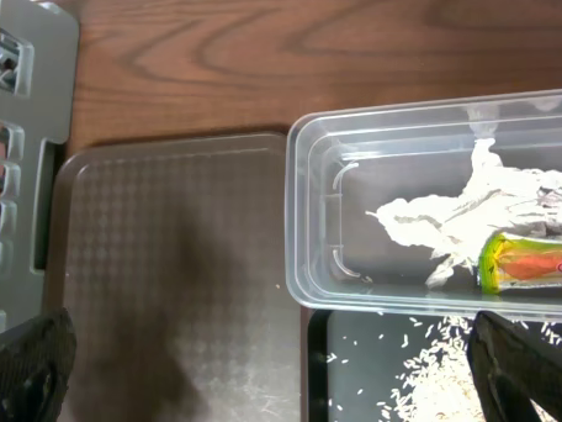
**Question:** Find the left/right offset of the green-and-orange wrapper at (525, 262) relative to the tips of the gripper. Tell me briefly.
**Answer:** Just about 186 mm right.

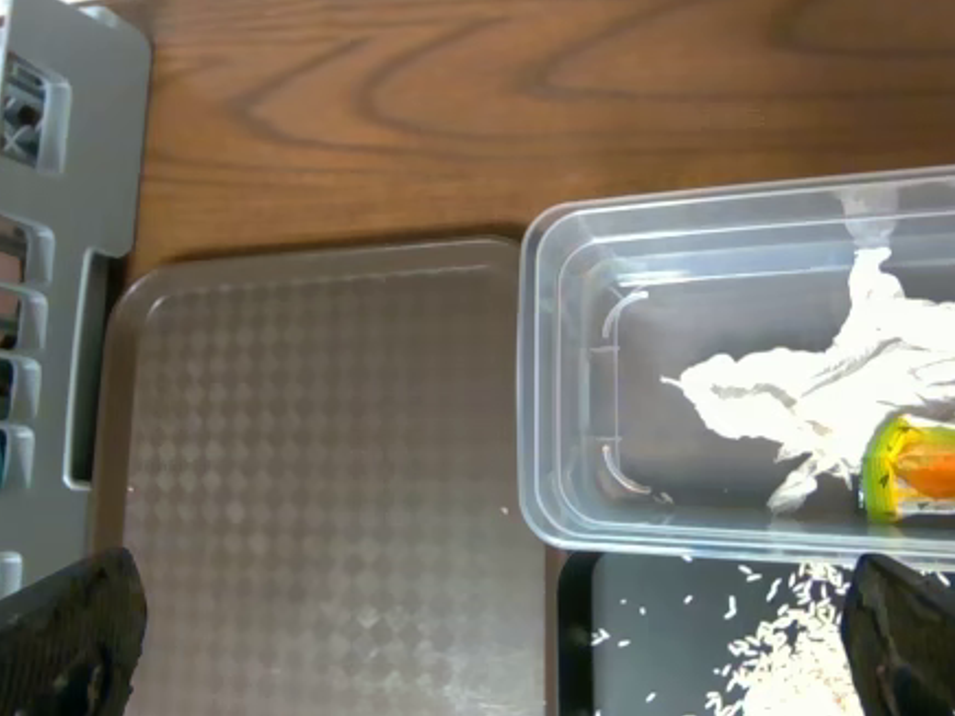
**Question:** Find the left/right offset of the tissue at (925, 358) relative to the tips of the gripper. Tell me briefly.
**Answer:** Just about 184 mm right.

